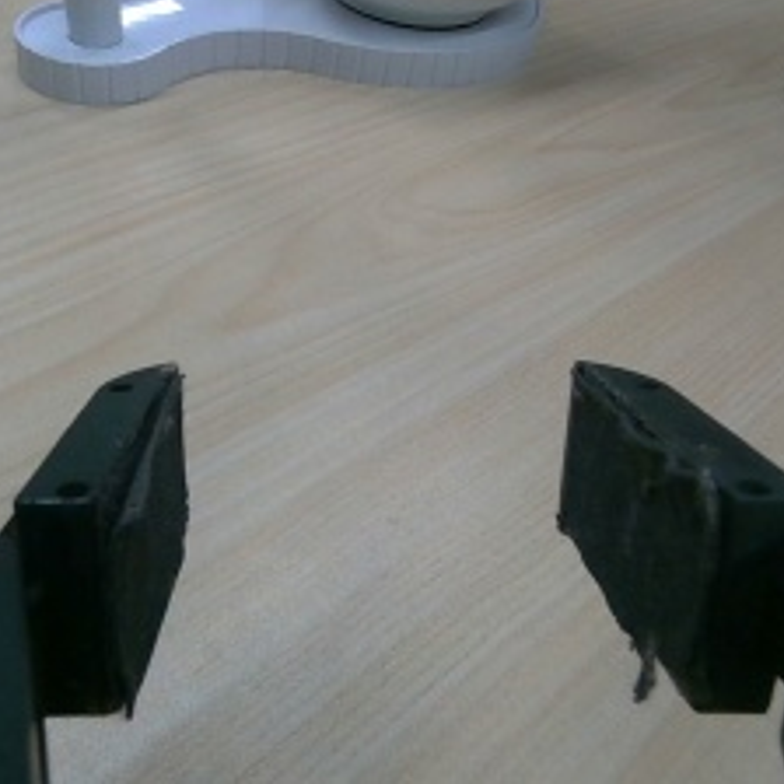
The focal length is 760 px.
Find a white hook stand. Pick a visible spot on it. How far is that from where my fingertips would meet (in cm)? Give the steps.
Where the fingertips would meet: pixel (379, 414), depth ≈ 11.4 cm
White hook stand: pixel (250, 15), depth ≈ 30.7 cm
Forward = object depth − fingertip depth = 30.7 − 11.4 = 19.3 cm
Right of the fingertips ≈ -3.6 cm
Down from the fingertips ≈ -14.9 cm
Straight-line distance = √(forward² + right² + down²) = √(19.3² + (-3.6)² + (-14.9)²) = 24.6 cm
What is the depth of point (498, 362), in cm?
20.8
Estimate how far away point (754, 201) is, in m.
0.285
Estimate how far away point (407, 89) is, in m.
0.311
